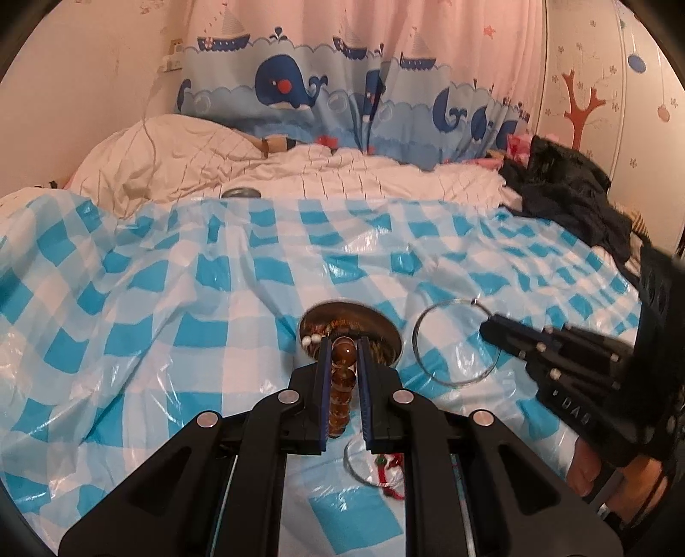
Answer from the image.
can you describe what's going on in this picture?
a black gripper is holding a string of brown beads in front of a bowl on a blue and white checked sheet. another black gripper reaches in from the right near a thin ring, with part of a hand showing below it. behind them there's pale bedding, a dark heap of fabric and a curtain with whales and boats on it.
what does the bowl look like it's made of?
it looks like it's made of metal.
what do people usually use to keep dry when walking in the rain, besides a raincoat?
an umbrella
Work out how far pixel 381,302 is from the camera's viewpoint. (in millimetres)
approx. 351 millimeters
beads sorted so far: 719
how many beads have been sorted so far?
719 beads
In terms of distance to the camera, which is greater: pixel 383,310 or the white duvet at 343,171?
the white duvet at 343,171
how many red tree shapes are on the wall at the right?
there's one red tree shape.
